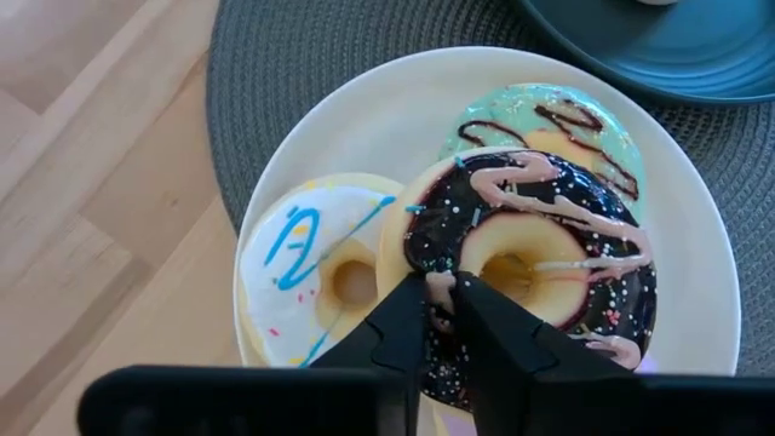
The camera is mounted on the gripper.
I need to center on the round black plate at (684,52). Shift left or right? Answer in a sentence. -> From the hand's current position, the round black plate at (684,52) is to the right.
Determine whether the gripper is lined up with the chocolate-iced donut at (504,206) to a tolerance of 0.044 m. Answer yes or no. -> yes
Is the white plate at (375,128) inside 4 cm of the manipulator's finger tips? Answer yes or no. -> no
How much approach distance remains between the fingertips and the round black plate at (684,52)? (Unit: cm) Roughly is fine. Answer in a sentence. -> The along-axis distance from the fingertips to the round black plate at (684,52) works out to 12 cm.
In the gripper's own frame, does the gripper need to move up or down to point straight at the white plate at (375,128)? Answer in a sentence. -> In the gripper frame, the vertical direction toward the white plate at (375,128) is up.
